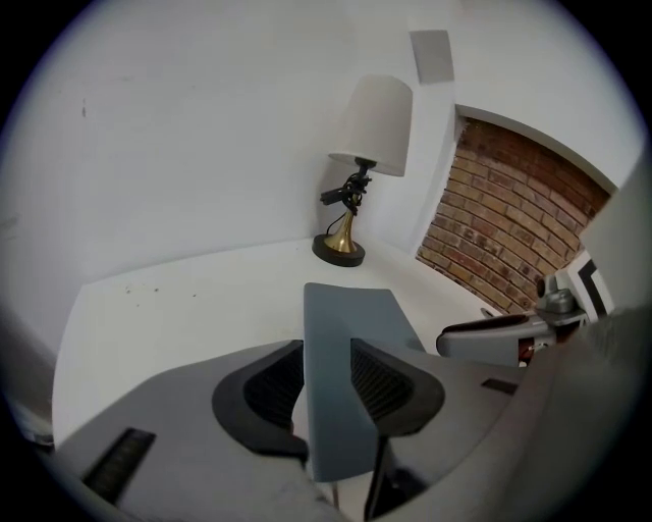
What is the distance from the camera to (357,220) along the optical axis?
1.790 ft

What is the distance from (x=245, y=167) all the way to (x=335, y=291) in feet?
0.879

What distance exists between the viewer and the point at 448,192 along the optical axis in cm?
59.9

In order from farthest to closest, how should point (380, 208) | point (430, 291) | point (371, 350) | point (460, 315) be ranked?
point (380, 208) → point (430, 291) → point (460, 315) → point (371, 350)

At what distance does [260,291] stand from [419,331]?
256 millimetres

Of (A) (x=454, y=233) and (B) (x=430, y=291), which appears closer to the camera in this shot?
(B) (x=430, y=291)

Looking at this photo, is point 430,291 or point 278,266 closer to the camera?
point 278,266

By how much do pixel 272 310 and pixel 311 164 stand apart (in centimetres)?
31.1

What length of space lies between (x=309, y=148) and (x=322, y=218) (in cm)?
18.6

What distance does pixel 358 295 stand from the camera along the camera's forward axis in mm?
217

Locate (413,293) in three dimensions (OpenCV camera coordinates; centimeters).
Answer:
(18.6, 7.1, 30.9)

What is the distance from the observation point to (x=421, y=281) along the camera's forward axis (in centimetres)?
36.3

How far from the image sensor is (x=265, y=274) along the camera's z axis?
25.1 centimetres

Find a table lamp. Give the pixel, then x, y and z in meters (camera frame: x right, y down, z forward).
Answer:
(363, 169), at (0.071, -0.186, 0.282)

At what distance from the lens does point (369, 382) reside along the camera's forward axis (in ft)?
0.243

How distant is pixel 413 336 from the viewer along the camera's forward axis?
0.550 feet

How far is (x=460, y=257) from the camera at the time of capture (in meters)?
0.614

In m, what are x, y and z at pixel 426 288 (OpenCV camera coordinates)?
(0.244, 0.067, 0.342)
